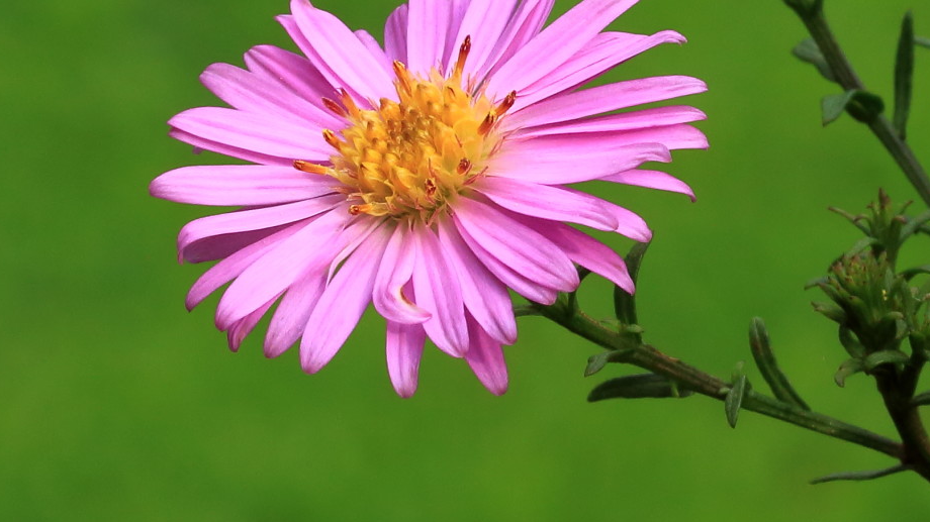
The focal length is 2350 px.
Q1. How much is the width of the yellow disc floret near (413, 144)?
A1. 0.012 m

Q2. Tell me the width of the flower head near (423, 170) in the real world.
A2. 0.033 m

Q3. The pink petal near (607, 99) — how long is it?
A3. 0.011 m

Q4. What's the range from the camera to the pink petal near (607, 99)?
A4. 0.139 m

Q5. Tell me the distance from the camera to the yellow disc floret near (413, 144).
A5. 0.146 m

